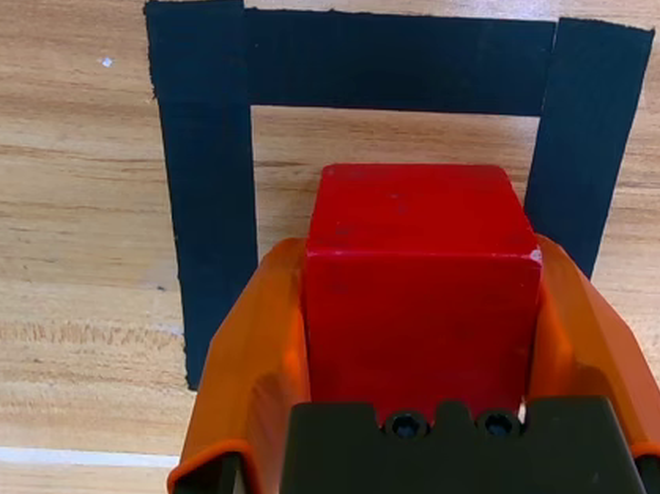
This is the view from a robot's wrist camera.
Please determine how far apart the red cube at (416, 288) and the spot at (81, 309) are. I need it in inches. ~3.8in
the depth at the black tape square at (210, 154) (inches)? ~5.5in
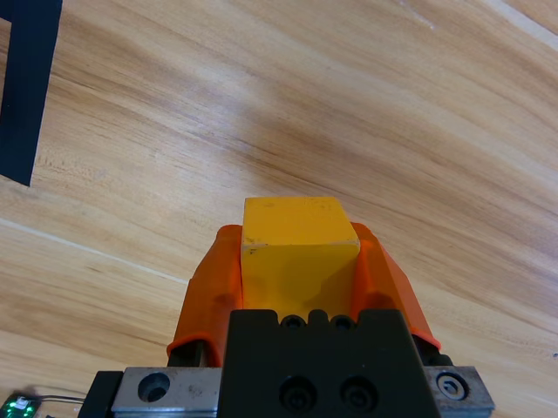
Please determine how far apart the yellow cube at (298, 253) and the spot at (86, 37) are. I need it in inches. ~6.0in
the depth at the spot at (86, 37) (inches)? ~6.5in
